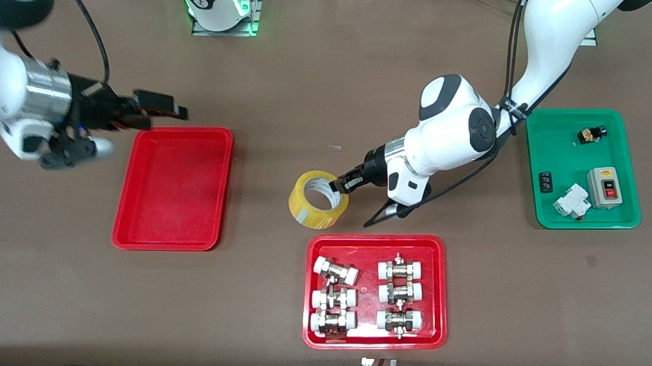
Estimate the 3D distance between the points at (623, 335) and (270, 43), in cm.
122.9
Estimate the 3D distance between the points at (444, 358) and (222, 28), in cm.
112.5
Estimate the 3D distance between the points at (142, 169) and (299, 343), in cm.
62.9
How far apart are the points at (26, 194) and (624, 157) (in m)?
1.595
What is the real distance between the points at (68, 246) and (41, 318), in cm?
17.7
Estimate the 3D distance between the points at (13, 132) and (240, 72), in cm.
72.7
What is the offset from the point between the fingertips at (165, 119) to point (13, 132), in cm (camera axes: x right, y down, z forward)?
-10.0, 4.4, -18.5
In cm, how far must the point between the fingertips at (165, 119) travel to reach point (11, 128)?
21.6
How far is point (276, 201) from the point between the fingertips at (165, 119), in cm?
41.0
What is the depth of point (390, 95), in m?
1.200
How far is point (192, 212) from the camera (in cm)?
108.7
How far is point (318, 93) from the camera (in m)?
1.207
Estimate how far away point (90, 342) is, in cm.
98.3
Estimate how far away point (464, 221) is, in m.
1.083
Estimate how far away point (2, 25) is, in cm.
44.8
